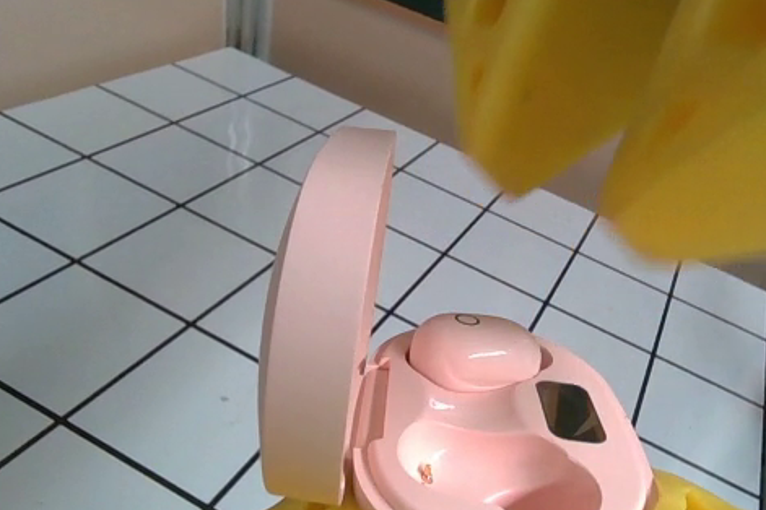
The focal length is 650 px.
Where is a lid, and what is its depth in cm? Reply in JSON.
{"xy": [329, 299], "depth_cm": 6.9}
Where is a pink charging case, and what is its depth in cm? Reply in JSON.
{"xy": [452, 452], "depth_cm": 8.4}
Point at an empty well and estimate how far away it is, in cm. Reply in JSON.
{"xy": [532, 491], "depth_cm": 8.3}
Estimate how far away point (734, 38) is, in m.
0.072
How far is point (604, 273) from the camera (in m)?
0.619
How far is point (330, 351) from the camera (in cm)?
6.9
